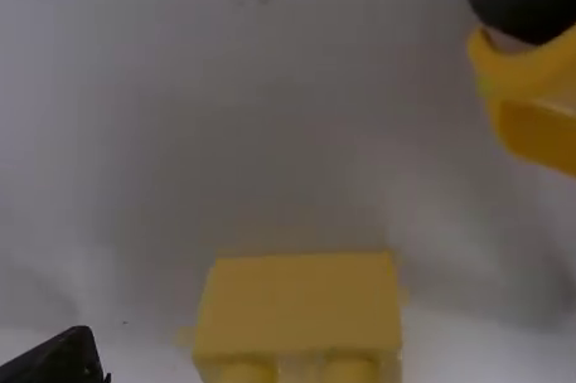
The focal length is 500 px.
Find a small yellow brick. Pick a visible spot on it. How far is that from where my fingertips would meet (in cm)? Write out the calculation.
Where the fingertips would meet: at (341, 352), depth ≈ 9.5 cm
Small yellow brick: at (300, 306), depth ≈ 7.9 cm
Ahead = object depth − fingertip depth = 7.9 − 9.5 = -1.6 cm
Right of the fingertips ≈ -0.7 cm
Down from the fingertips ≈ -1.3 cm
Total distance = √(ahead² + right² + down²) = √((-1.6)² + (-0.7)² + (-1.3)²) = 2.2 cm
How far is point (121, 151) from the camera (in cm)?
7.2
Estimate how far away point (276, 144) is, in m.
0.07
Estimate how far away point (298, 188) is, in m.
0.08
